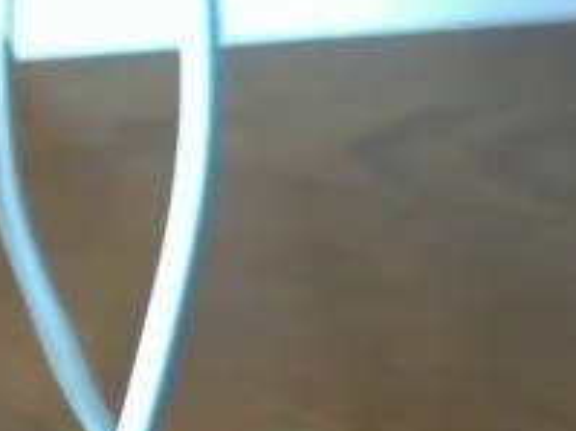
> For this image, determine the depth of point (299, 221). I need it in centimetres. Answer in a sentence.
Its depth is about 62.5 cm.
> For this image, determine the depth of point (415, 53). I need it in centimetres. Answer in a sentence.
Its depth is about 67.7 cm.
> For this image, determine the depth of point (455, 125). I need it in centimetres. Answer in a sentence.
Its depth is about 61.5 cm.
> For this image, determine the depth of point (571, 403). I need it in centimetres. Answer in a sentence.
Its depth is about 46.4 cm.
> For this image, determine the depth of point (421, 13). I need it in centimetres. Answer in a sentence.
Its depth is about 67.7 cm.
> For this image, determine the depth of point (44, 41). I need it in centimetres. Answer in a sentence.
Its depth is about 93.1 cm.
